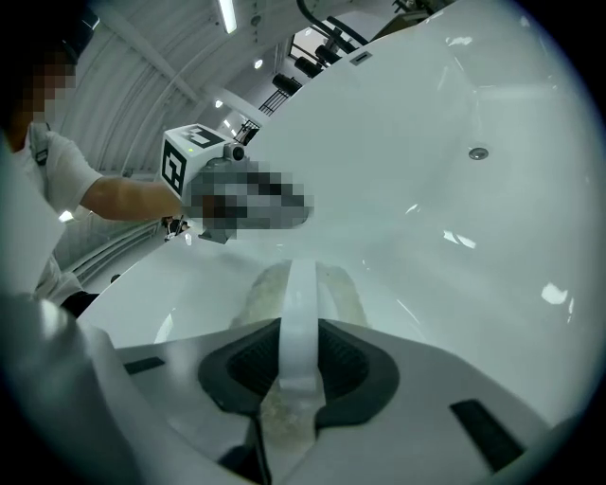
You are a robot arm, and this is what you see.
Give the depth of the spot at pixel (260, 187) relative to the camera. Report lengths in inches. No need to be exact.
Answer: 6 inches.
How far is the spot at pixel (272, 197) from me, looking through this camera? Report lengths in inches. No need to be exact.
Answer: 6 inches.
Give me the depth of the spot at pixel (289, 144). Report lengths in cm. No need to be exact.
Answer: 32 centimetres.
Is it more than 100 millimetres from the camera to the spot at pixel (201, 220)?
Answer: Yes.
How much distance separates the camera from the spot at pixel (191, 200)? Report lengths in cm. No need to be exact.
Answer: 14 centimetres.
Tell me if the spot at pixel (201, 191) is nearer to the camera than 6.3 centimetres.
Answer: No.
